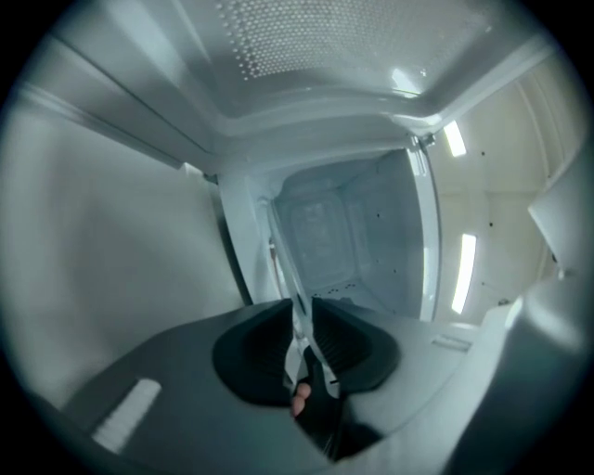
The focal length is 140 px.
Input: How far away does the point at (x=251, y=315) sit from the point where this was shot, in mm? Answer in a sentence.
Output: From the look of it, the point at (x=251, y=315) is 73 mm from the camera.
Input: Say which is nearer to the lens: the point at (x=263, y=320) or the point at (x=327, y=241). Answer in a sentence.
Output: Between the point at (x=263, y=320) and the point at (x=327, y=241), the one that comes first in depth is the point at (x=263, y=320).
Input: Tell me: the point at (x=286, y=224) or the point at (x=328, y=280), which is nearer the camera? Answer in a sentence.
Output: Of the point at (x=286, y=224) and the point at (x=328, y=280), the lower depth value goes to the point at (x=286, y=224).
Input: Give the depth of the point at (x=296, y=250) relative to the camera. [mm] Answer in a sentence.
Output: The point at (x=296, y=250) is at a depth of 377 mm.
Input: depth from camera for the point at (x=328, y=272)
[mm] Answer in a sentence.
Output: Measured from the camera, the point at (x=328, y=272) is 392 mm away.
